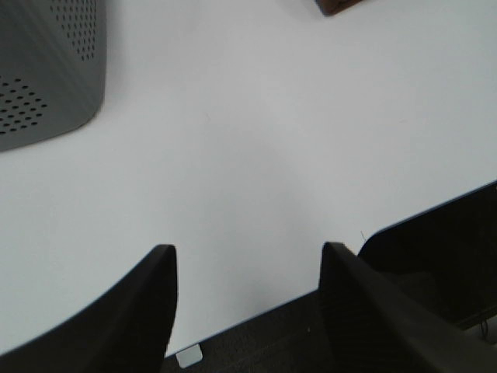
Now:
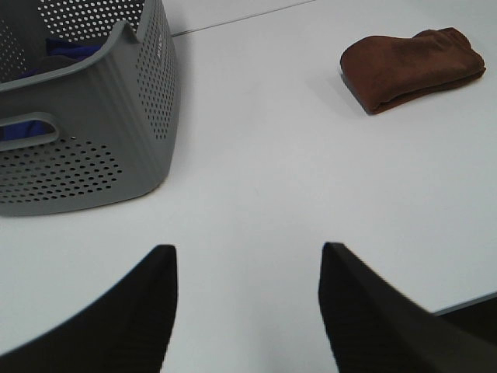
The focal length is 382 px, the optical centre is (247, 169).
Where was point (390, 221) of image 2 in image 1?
[348, 139]
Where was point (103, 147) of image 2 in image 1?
[17, 80]
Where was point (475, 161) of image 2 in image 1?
[433, 67]
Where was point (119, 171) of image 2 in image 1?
[43, 105]
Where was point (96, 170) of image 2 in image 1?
[15, 107]
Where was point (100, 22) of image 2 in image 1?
out of view
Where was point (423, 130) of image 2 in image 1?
[382, 34]
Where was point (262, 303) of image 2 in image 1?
[224, 235]
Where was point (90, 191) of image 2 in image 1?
[13, 130]
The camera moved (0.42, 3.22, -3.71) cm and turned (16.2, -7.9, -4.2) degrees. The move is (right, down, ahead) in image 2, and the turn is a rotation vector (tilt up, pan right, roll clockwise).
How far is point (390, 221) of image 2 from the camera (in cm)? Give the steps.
Match in image 1: (348, 139)
Lens distortion: small
Without the rotation = (348, 139) rotated by (-16.2, 7.9, 4.2) degrees = (408, 260)
Disparity in y = 260 - 221 = 39 px
Pixels from centre = 260 - 169 = 91 px
Depth = (focal length × move down - pixels from centre × move ahead) / disparity = (382 × 3.22 - 91 × (-3.71)) / 39 = (1230.04 - (-337.61)) / 39 = 1567.65 / 39 = 40.2 cm
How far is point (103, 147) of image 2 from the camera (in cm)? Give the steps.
Match in image 1: (17, 80)
Lens distortion: small
Without the rotation = (17, 80) rotated by (-16.2, 7.9, 4.2) degrees = (92, 179)
Disparity in y = 179 - 147 = 32 px
Pixels from centre = 179 - 169 = 10 px
Depth = (focal length × move down - pixels from centre × move ahead) / disparity = (382 × 3.22 - 10 × (-3.71)) / 32 = (1230.04 - (-37.1)) / 32 = 1267.14 / 32 = 39.6 cm
